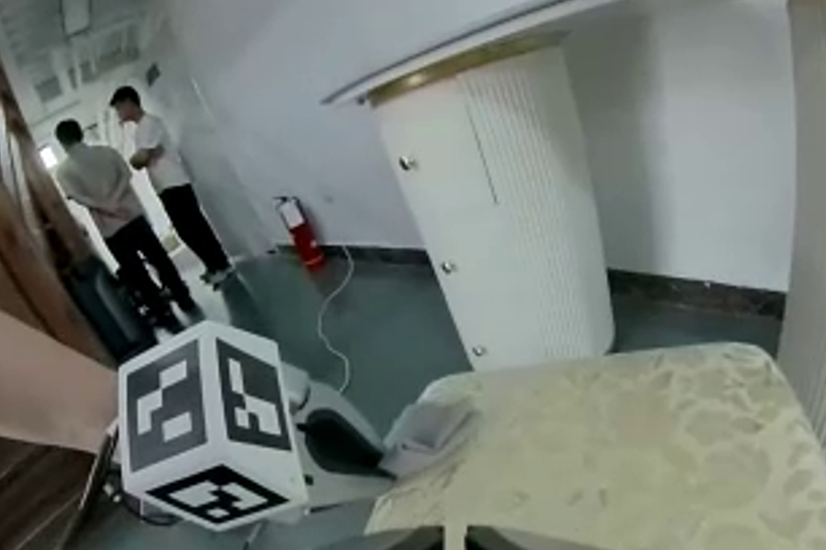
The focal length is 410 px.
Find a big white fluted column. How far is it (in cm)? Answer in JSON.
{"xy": [484, 136], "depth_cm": 64.9}
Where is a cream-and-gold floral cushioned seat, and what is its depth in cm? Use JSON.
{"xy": [665, 456], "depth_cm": 25.9}
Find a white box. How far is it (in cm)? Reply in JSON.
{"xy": [209, 438], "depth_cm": 14.9}
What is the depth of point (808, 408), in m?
0.47
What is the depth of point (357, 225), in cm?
212.1
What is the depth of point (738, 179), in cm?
78.4
